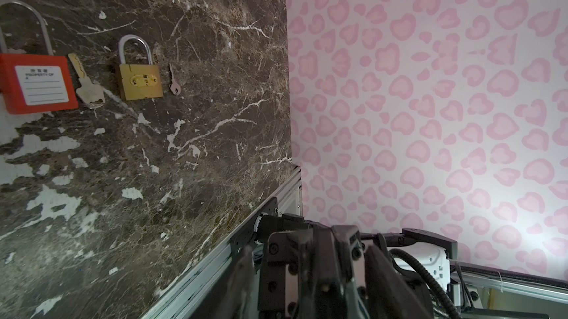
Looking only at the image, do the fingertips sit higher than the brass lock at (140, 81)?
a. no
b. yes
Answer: a.
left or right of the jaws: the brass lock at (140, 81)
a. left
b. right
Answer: a.
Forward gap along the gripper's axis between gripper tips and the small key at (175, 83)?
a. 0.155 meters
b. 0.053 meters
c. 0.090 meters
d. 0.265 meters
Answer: d.
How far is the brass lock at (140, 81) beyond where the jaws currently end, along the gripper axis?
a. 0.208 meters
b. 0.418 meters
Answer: a.
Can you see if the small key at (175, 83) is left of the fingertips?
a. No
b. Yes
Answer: b.
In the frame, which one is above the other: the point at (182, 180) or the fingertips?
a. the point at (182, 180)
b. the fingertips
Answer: a.
